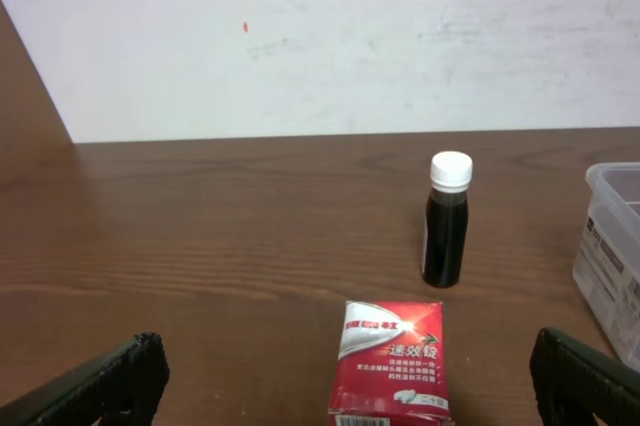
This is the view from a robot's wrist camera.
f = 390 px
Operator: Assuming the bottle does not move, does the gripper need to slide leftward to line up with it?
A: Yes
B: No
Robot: B
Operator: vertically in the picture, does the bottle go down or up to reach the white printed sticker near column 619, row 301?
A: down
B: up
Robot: A
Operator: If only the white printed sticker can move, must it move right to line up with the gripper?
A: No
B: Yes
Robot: A
